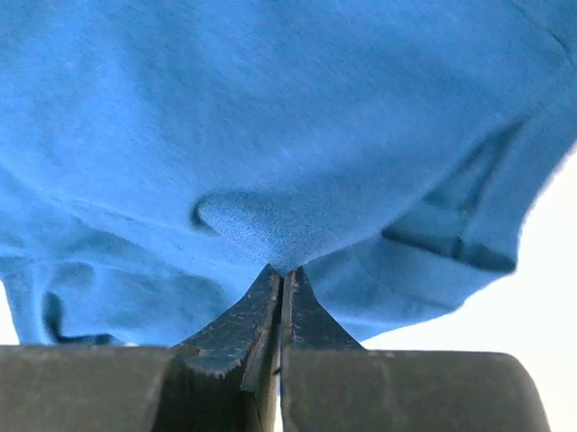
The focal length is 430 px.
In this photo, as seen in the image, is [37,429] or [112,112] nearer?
[37,429]

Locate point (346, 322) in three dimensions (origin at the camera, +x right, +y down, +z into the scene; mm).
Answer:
(27, 49, 196)

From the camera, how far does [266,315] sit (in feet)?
0.316

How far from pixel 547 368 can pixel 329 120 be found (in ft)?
0.658

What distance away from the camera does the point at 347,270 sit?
0.188 meters

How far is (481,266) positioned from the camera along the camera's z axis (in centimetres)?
19.4

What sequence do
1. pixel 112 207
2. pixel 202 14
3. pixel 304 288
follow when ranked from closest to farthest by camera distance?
pixel 304 288 → pixel 202 14 → pixel 112 207

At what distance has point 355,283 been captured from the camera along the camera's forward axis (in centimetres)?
19.0

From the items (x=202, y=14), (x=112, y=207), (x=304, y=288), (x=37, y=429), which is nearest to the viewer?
(x=37, y=429)

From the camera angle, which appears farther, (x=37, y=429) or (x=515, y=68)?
(x=515, y=68)

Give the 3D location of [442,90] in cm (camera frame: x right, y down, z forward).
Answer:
(5.6, -4.5, 15.4)

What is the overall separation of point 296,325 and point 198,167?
0.086 m

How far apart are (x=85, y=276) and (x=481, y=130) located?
0.604ft

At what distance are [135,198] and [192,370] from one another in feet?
0.441

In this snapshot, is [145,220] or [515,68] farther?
[145,220]

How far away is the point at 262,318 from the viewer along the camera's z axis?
9.4cm

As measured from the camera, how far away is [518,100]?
15.6 cm

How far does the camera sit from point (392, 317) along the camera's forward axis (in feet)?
0.642

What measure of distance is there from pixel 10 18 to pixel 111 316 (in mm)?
126

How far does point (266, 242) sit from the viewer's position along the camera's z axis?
5.90 inches

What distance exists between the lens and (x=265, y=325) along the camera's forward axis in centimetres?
9.1

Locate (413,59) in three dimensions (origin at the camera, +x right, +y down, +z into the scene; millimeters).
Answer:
(44, -55, 149)

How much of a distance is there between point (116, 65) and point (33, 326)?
0.144 m
